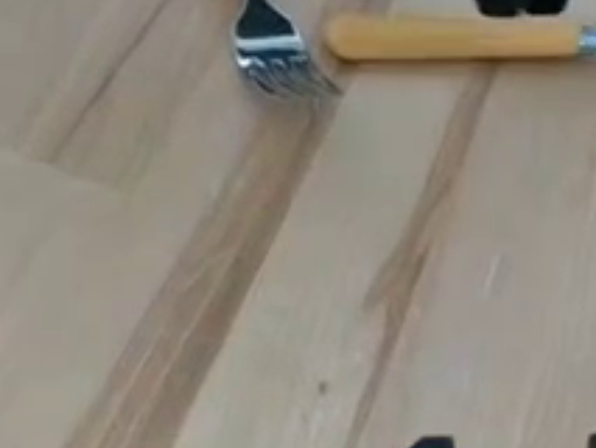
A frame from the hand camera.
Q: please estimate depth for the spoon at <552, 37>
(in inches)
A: Roughly 13.2 inches.
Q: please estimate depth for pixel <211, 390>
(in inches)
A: Roughly 10.0 inches.
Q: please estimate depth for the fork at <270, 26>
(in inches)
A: Roughly 12.9 inches.
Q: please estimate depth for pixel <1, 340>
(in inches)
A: Roughly 10.1 inches.
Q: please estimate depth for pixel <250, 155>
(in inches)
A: Roughly 11.8 inches.
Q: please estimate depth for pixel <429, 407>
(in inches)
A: Roughly 10.1 inches.
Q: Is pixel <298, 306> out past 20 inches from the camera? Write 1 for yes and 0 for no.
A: 0
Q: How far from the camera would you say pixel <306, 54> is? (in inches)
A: Roughly 12.7 inches.
